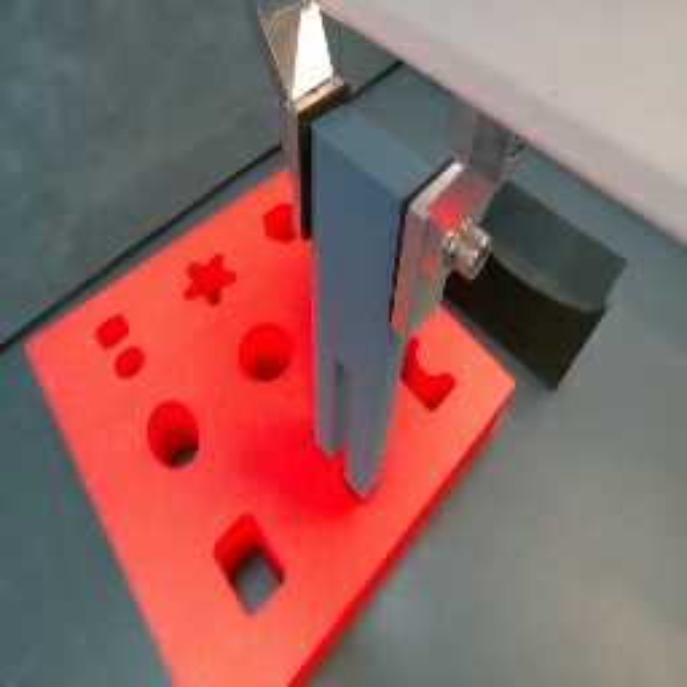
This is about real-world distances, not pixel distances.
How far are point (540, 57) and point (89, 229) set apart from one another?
0.380 meters

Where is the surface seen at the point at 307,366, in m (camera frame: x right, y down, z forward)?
(-0.018, 0.010, 0.273)

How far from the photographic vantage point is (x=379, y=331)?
155 mm

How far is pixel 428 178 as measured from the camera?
0.393 ft

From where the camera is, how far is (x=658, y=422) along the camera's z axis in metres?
0.321

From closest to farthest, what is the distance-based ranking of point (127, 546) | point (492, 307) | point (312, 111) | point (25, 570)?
point (312, 111) → point (127, 546) → point (25, 570) → point (492, 307)

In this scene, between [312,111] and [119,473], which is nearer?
[312,111]

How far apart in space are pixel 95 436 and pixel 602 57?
10.52 inches

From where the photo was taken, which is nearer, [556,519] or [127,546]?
[127,546]

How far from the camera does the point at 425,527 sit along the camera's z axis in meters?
0.278

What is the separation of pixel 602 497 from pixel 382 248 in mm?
257

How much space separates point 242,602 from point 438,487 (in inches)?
5.06

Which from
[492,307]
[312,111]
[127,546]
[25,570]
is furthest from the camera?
[492,307]

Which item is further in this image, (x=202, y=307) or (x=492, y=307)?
(x=492, y=307)

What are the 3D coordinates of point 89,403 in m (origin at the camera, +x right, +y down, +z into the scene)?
(-0.150, 0.026, 0.254)

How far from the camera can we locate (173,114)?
1.277ft

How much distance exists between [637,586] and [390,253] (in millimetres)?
261

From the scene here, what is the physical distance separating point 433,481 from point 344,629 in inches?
3.36

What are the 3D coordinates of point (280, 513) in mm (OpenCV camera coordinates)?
(-30, 68, 229)

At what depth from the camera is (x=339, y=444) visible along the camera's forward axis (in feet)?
0.759

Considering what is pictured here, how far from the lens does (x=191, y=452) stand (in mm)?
292

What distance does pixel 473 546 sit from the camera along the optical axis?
27.4cm

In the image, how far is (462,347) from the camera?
0.933 feet
